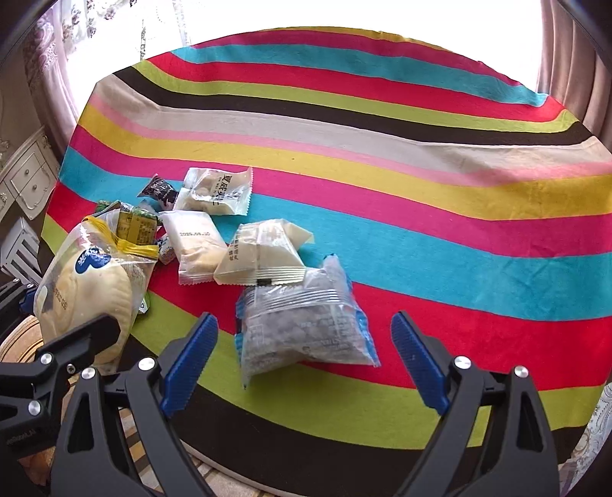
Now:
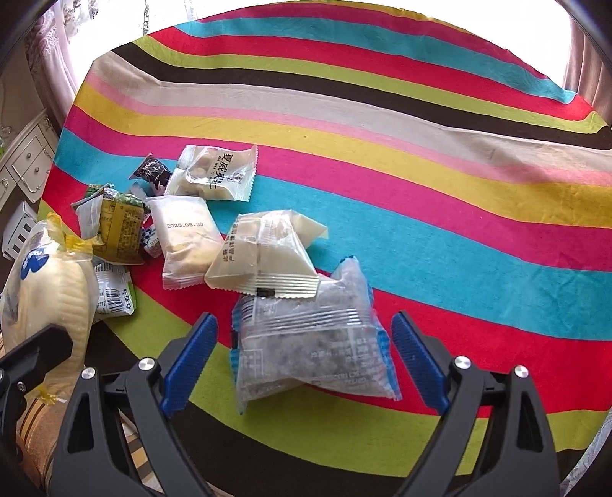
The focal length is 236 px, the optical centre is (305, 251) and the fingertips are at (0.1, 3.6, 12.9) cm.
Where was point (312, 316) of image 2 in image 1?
[301, 295]
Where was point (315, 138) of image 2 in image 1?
[302, 159]
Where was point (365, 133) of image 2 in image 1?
[346, 153]
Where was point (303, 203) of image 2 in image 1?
[293, 216]
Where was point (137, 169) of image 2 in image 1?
[145, 188]
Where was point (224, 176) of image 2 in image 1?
[225, 195]
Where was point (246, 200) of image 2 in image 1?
[244, 214]
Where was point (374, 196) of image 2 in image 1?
[353, 207]
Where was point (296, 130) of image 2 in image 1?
[285, 153]
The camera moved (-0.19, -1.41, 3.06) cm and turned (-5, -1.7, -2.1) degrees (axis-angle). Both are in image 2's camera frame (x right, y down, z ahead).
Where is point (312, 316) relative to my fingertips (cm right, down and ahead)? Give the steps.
In image 1: (301, 295)
Lens distortion: small
Without the rotation = (301, 295) rotated by (5, 1.7, 2.1) degrees = (307, 274)
Shift in y = 274 − 316 = -42 px
Pixels from centre = 274 − 251 = 23 px
Depth = (focal length × move down − pixels from centre × move ahead) ÷ shift = (236 × (-1.41) − 23 × 3.06) ÷ (-42) = (-332.76 − 70.38) ÷ (-42) = -403.14 ÷ (-42) = 9.6 cm
Right of the camera = (x − centre x) × depth ÷ focal length = (312 − 305) × 9.6 ÷ 236 = 0.3 cm
Down from the camera = (y − centre y) × depth ÷ focal length = (316 − 251) × 9.6 ÷ 236 = 2.6 cm
Offset = (right, down, depth) − fingertips = (0.3, 2.6, 9.6) − (0.1, 3.6, 12.9) = (0.2, -1.0, -3.3) cm
Between the fingers? maybe
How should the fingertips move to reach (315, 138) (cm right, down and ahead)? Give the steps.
In image 1: (302, 159)
Lens distortion: small
Without the rotation = (302, 159) rotated by (5, 1.7, 2.1) degrees = (313, 134)
Shift in y = 134 − 138 = -4 px, too small to triangulate
Depth by eye ≈ 22.5 cm
Right of the camera ≈ 1.0 cm
Down from the camera ≈ -11.8 cm
Offset = (right, down, depth) − fingertips = (1.0, -11.8, 22.5) − (0.1, 3.6, 12.9) = (0.9, -15.4, 9.6) cm
Between the fingers? no
